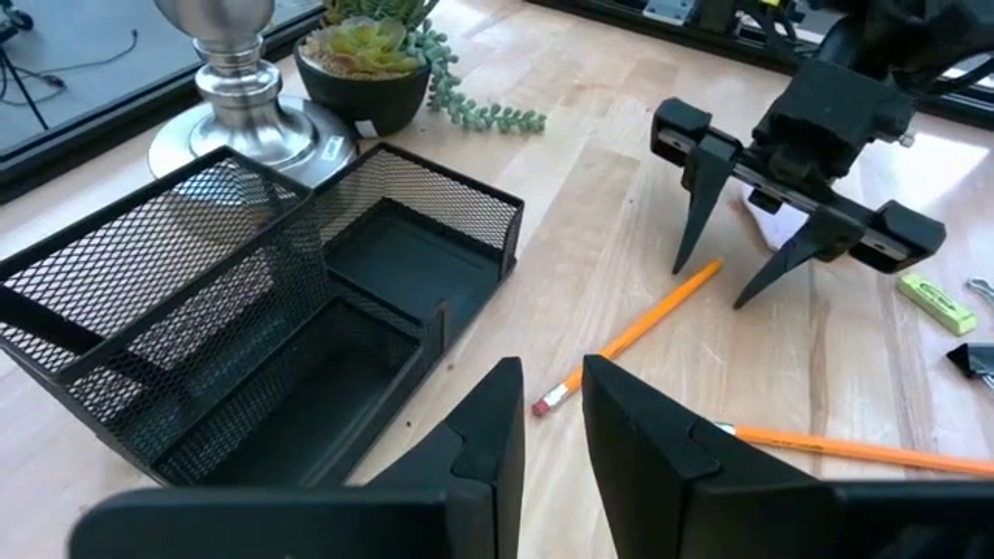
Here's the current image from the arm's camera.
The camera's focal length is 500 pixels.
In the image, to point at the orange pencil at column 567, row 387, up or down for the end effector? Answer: down
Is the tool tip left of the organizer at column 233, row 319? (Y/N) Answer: N
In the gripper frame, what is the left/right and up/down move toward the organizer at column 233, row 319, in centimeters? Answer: 11.8 left, then 2.6 down
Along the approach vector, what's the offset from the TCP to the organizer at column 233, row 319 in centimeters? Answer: 8.7
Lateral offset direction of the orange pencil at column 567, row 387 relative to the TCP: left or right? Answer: right
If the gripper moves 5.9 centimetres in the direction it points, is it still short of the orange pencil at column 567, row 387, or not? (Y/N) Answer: Y
